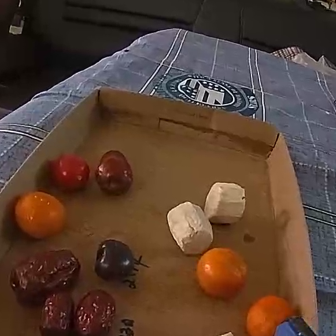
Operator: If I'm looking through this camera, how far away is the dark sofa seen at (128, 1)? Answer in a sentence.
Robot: Along the camera's viewing axis, the dark sofa seen at (128, 1) is 1.317m out.
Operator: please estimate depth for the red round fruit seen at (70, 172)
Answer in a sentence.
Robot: The range from the camera to the red round fruit seen at (70, 172) is 0.273m.
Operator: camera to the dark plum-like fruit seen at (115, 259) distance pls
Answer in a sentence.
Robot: Measured from the camera, the dark plum-like fruit seen at (115, 259) is 0.217m away.
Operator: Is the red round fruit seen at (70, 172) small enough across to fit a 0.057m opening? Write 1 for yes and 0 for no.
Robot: 1
